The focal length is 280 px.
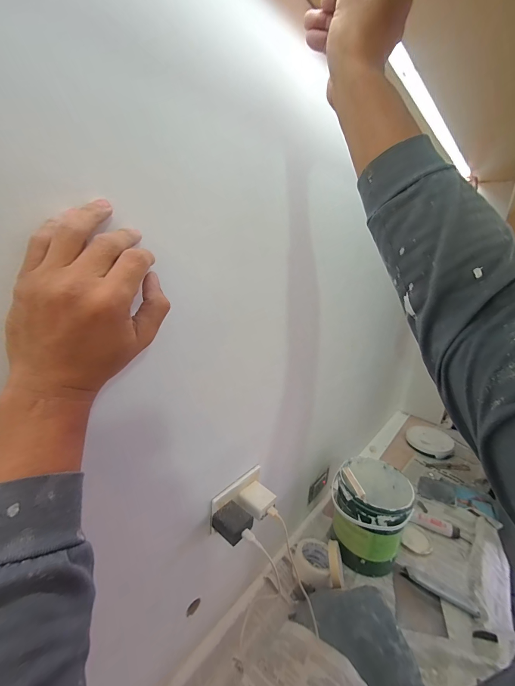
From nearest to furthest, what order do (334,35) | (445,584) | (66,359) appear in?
(66,359)
(334,35)
(445,584)

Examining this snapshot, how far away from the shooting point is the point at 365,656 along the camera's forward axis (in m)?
0.497

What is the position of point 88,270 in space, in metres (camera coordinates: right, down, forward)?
(-0.120, -0.052, 0.201)

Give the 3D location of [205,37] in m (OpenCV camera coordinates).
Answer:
(-0.052, -0.303, 0.279)

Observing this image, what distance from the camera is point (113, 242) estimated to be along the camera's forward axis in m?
0.217

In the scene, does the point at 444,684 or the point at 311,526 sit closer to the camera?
the point at 444,684

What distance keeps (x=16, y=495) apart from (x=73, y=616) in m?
0.078

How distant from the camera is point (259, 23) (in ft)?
0.995

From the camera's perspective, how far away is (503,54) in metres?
0.433

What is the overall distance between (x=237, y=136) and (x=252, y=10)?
10.8 cm

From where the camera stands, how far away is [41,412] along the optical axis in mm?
195

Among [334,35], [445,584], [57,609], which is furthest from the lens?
[445,584]

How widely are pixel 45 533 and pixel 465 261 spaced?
1.197 feet

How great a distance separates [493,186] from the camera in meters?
1.121

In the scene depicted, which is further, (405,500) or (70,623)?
(405,500)

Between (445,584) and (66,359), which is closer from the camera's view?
(66,359)

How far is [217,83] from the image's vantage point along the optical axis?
304 mm

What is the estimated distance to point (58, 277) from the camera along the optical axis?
0.195 metres

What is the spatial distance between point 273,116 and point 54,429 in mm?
418

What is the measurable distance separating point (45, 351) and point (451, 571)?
1.036m

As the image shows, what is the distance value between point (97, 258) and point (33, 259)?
42 millimetres

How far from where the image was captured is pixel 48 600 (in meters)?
0.157

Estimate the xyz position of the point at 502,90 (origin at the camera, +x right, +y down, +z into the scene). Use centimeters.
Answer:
(45.8, -47.2, 52.7)
